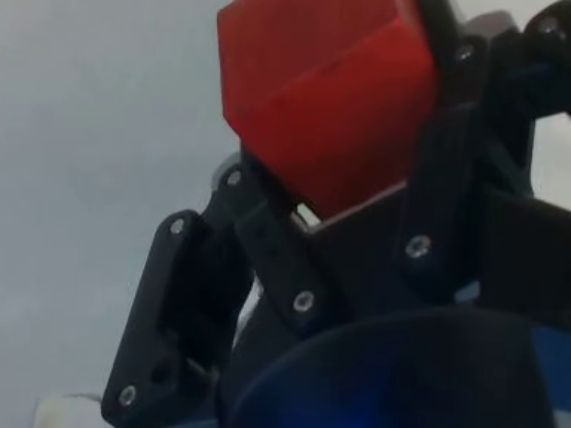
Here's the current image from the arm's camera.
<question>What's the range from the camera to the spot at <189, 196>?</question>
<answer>56.9 cm, roughly.</answer>
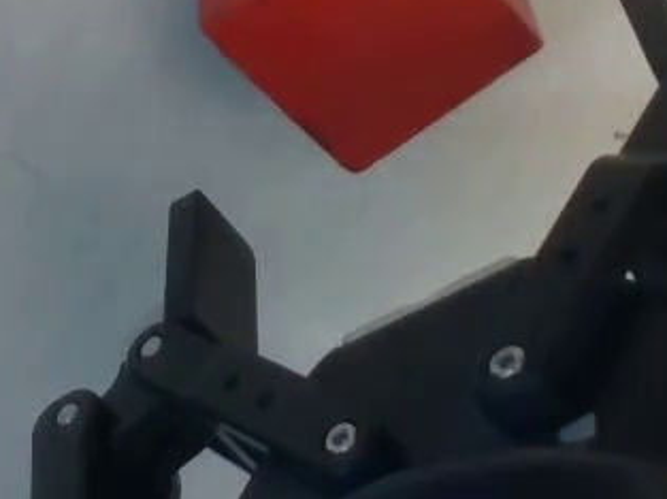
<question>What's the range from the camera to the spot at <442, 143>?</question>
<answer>33.3 cm, roughly.</answer>
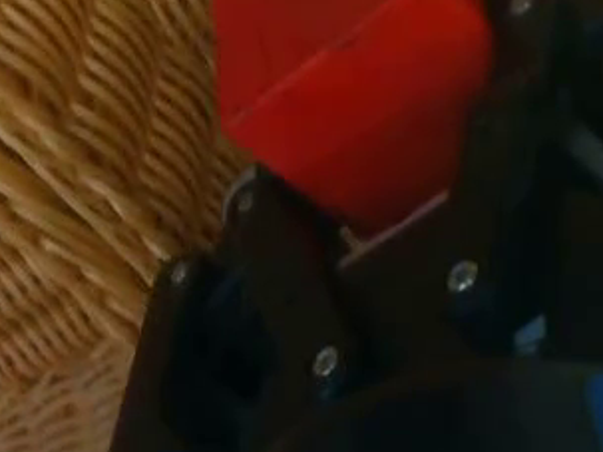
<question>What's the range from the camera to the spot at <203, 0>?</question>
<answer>31.8 cm, roughly.</answer>
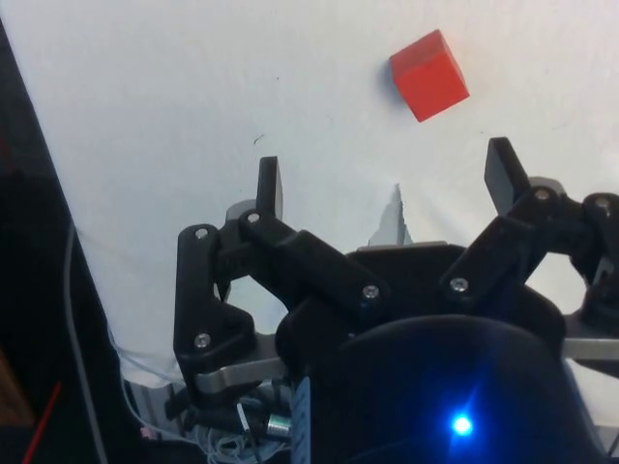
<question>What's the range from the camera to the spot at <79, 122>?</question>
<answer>60.8 cm, roughly.</answer>
